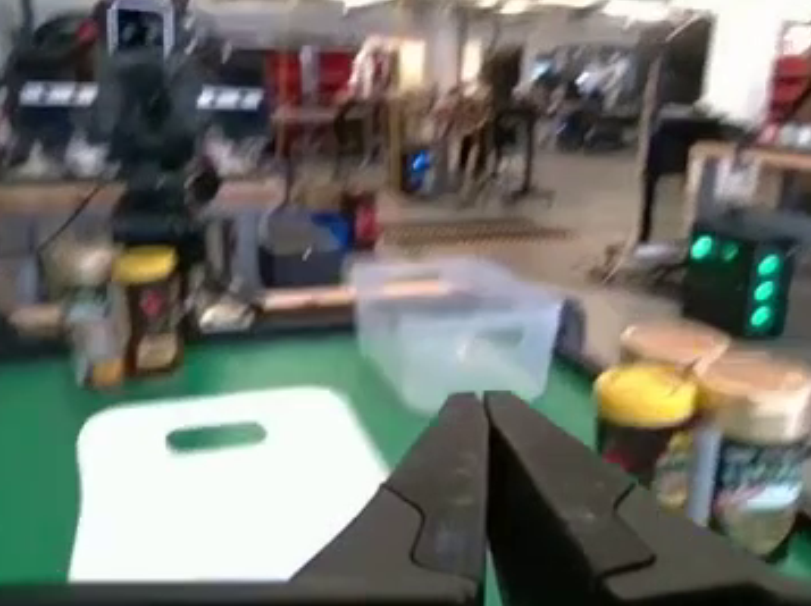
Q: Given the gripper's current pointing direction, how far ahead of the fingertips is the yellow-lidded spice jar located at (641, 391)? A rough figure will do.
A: Estimated 23 cm.
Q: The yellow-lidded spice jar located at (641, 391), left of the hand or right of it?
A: Right for the yellow-lidded spice jar located at (641, 391).
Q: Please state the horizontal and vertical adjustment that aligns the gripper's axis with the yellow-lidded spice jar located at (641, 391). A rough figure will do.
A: Go 11 cm to the right and 11 cm down.
